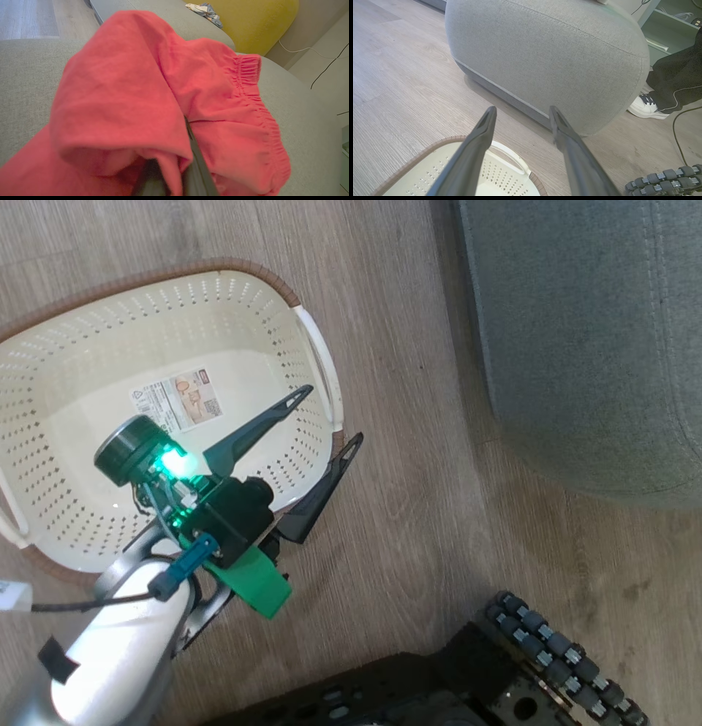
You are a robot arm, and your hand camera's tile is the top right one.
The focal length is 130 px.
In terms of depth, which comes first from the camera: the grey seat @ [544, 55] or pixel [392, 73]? the grey seat @ [544, 55]
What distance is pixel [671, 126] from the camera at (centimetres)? 67.8 cm
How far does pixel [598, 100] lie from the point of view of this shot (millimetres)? 271 mm
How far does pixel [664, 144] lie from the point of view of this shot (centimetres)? 56.9 cm
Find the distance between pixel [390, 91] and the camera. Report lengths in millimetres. 450 mm
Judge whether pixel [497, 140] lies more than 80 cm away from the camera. no
